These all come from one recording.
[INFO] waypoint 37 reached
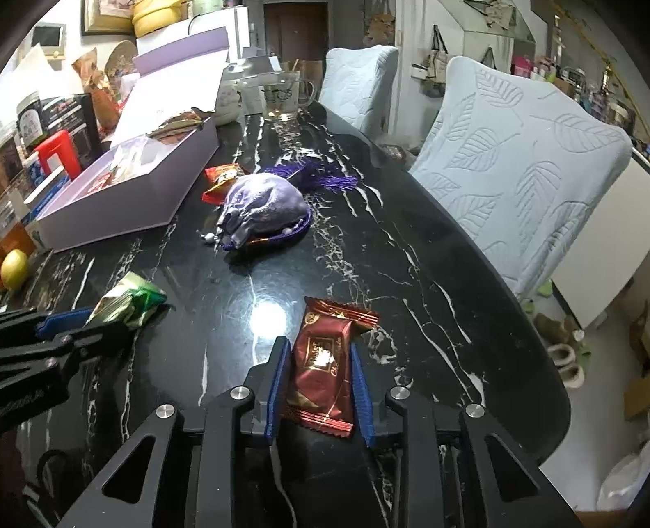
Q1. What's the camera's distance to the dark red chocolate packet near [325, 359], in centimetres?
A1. 10.8

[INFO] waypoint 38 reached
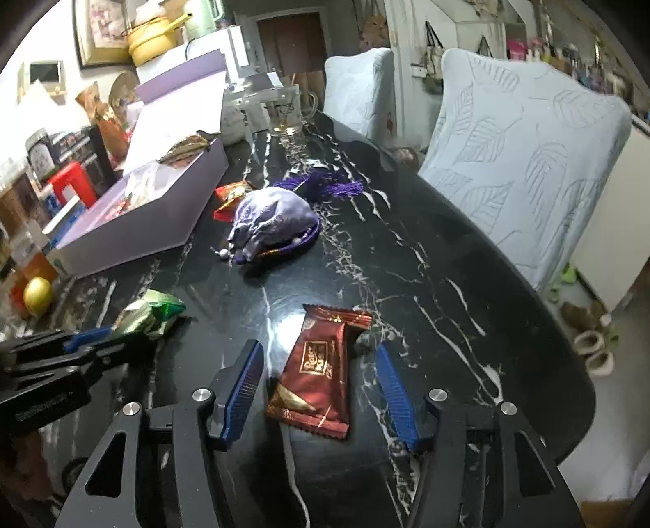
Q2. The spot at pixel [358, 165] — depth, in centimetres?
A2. 30.4

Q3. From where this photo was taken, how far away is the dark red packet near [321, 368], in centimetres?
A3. 11.2

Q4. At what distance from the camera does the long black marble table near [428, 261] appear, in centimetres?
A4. 17.0

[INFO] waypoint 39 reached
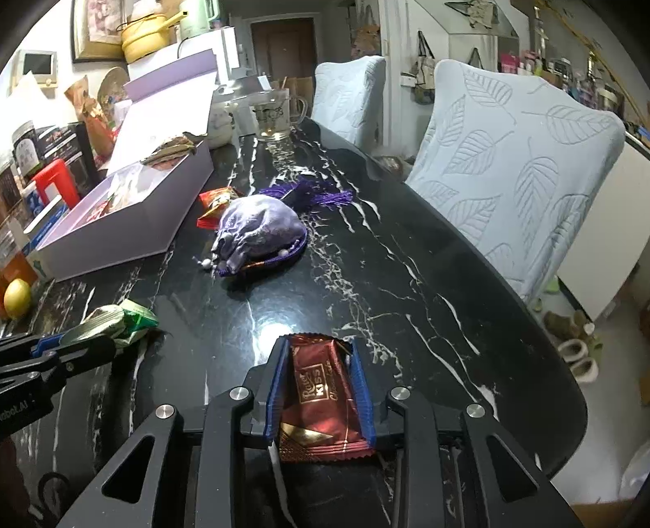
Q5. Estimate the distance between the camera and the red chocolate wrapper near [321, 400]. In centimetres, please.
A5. 9.6

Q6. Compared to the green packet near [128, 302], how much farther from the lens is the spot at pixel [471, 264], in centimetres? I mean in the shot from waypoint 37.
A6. 5.1

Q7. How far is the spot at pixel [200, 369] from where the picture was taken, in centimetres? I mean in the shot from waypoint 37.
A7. 11.7

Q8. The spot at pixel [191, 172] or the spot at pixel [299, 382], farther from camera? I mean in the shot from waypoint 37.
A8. spot at pixel [191, 172]

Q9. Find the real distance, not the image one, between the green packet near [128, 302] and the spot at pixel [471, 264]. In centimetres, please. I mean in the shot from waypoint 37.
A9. 24.6

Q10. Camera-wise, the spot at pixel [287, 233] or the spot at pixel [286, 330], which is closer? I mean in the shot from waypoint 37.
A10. spot at pixel [286, 330]

